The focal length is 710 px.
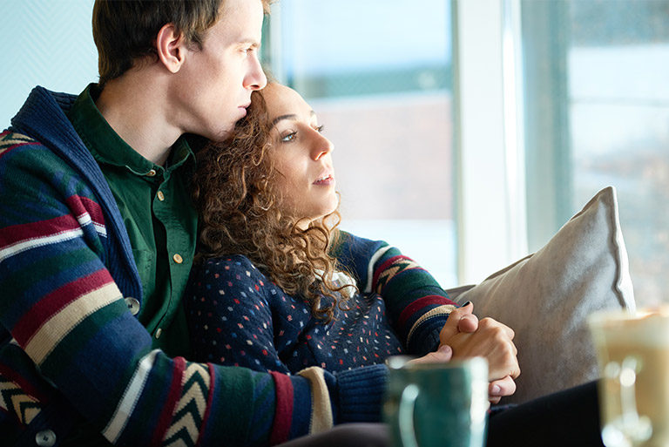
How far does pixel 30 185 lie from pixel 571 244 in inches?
36.6

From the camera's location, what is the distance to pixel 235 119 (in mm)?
1463

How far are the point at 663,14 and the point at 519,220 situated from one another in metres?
0.90

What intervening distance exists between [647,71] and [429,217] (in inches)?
39.3

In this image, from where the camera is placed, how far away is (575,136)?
2.70 m

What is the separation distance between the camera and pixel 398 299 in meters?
1.54

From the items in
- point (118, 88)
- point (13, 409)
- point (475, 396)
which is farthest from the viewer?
point (118, 88)

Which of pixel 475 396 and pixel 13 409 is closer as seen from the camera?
pixel 475 396

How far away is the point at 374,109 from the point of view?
3.09 meters

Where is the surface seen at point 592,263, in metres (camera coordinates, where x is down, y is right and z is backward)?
(0.07, 0.47, -1.29)

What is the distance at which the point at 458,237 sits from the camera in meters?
2.89

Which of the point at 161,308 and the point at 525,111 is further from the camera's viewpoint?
the point at 525,111

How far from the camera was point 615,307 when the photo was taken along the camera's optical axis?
1271mm

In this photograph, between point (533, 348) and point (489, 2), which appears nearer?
point (533, 348)

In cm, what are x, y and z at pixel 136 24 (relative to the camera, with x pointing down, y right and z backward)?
(-38, -37, -135)

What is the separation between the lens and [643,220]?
256cm

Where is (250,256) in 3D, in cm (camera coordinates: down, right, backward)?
(7, -17, -143)

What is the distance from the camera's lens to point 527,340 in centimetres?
130

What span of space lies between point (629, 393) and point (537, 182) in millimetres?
2311

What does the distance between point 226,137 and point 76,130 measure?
0.32 metres

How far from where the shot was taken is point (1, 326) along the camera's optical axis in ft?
3.80

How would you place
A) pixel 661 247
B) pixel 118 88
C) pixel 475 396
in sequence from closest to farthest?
pixel 475 396 → pixel 118 88 → pixel 661 247

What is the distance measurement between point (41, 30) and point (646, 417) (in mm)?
1730
